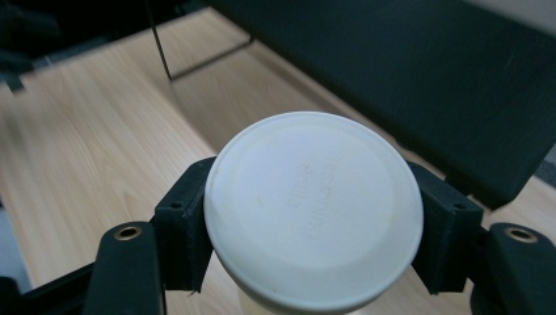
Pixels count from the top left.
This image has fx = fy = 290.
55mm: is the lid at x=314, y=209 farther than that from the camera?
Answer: yes
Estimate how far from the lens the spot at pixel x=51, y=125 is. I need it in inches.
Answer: 19.8in
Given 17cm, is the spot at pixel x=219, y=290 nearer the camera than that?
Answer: no
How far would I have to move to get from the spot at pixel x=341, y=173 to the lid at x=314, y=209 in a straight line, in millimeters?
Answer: 15mm
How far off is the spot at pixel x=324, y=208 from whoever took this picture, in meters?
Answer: 0.082m
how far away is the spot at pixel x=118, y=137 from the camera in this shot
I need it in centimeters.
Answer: 49.3cm
